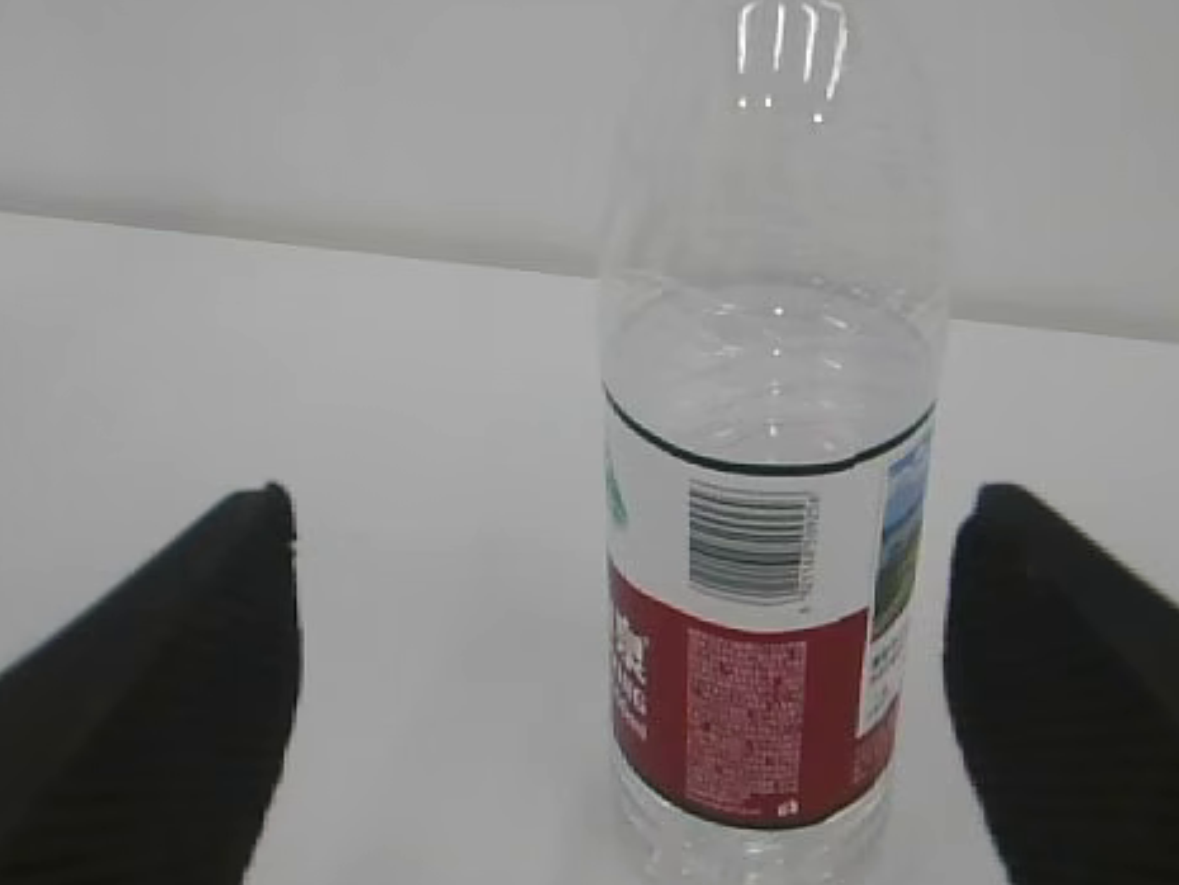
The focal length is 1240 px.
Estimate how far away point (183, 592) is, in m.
0.089
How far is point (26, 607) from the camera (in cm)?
35.3
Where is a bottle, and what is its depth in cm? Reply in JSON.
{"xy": [777, 297], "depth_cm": 20.2}
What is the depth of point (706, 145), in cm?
19.6
